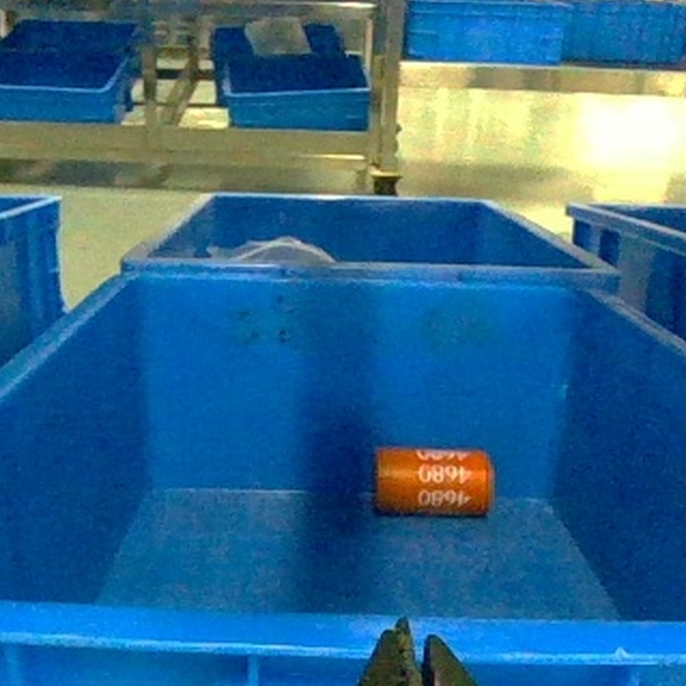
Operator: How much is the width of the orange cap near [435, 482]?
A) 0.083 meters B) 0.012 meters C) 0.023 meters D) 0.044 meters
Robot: D
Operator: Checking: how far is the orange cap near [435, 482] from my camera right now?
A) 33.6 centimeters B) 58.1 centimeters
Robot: B
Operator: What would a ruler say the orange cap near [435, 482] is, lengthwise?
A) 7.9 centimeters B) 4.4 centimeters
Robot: A
